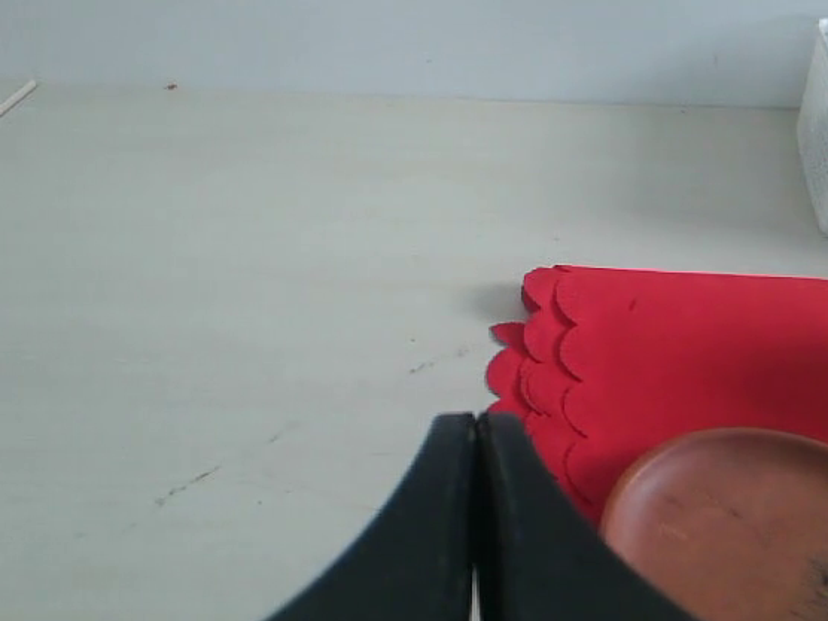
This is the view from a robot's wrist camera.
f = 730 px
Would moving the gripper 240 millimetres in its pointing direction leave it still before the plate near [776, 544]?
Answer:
no
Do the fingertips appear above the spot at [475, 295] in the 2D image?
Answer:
no
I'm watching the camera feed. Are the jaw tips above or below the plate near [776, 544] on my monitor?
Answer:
above
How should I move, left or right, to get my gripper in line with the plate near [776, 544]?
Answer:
right
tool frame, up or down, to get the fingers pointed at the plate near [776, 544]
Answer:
down
